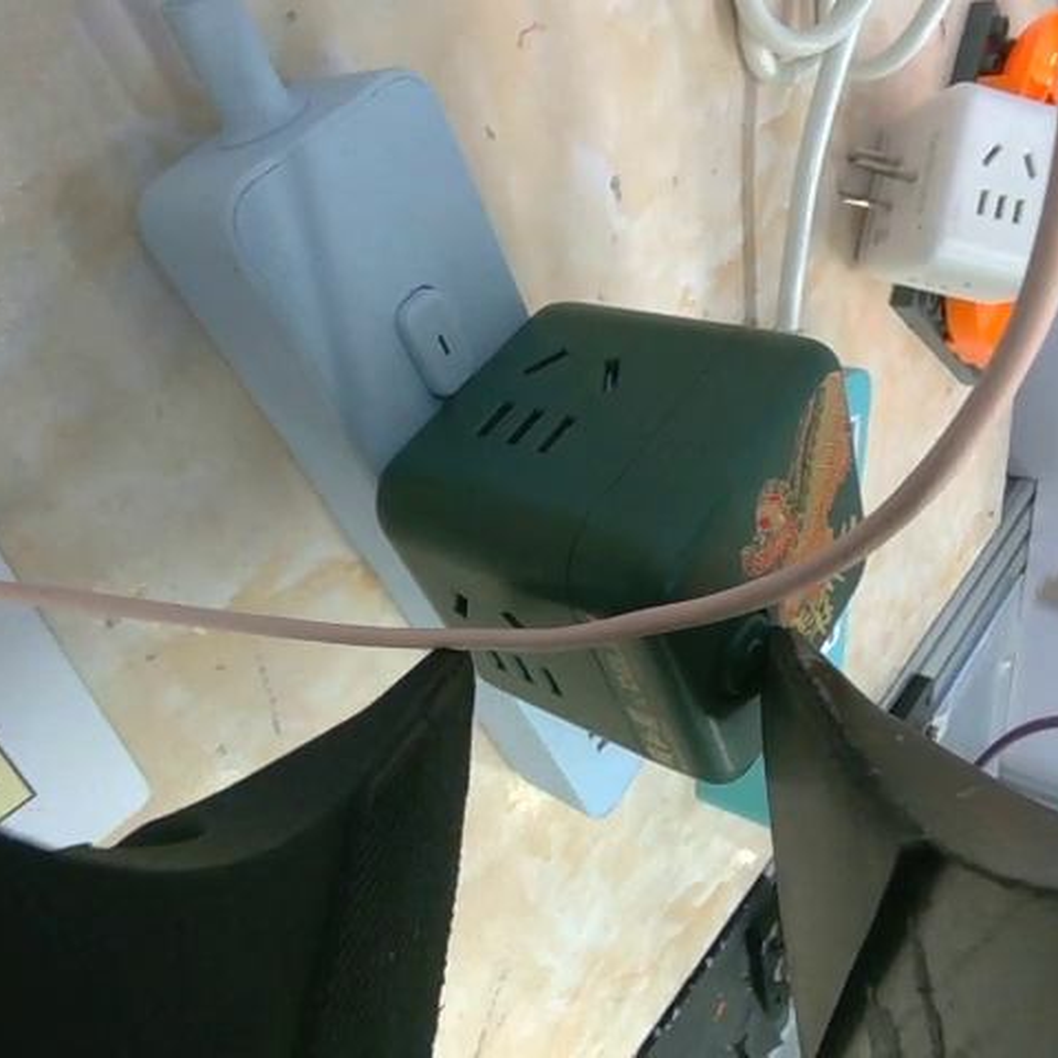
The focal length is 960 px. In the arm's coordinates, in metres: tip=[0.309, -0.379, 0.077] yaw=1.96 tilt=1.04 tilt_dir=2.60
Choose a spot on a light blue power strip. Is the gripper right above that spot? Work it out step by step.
Light blue power strip: pixel (309, 265)
Spot straight below the gripper: (395, 578)
Error right in the picture ≈ -0.024 m
Error up in the picture ≈ 0.058 m
Picture right, in the arm's axes = (cos(yaw), sin(yaw)) = (cos(1.96), sin(1.96)) = (-0.379, 0.925)
Picture up, in the arm's axes = (-sin(yaw), cos(yaw)) = (-0.925, -0.379)
Move = error right · picture right + error up · picture up = -0.024 · (-0.379, 0.925) + 0.058 · (-0.925, -0.379) = (-0.045, -0.044) m
New position = tip + move = (0.309, -0.379) + (-0.045, -0.044) = (0.264, -0.423) m
Length of the move = √((-0.045)² + (-0.044)²) = 0.063 m
Lined up (within 0.02 m)? 0.063 ≥ 0.02, so no
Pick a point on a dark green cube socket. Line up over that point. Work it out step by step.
Dark green cube socket: pixel (618, 510)
Spot straight below the gripper: (395, 578)
Error right in the picture ≈ -0.011 m, ignoring height (the point only appears right of the landing spot because of the viewpoint)
Error up in the picture ≈ 0.027 m
Picture right, in the arm's axes = (cos(yaw), sin(yaw)) = (cos(1.96), sin(1.96)) = (-0.379, 0.925)
Picture up, in the arm's axes = (-sin(yaw), cos(yaw)) = (-0.925, -0.379)
Move = error right · picture right + error up · picture up = -0.011 · (-0.379, 0.925) + 0.027 · (-0.925, -0.379) = (-0.021, -0.020) m
New position = tip + move = (0.309, -0.379) + (-0.021, -0.020) = (0.288, -0.399) m
Length of the move = √((-0.021)² + (-0.020)²) = 0.029 m
Lined up to begin with (within 0.02 m)? 0.029 ≥ 0.02, so no
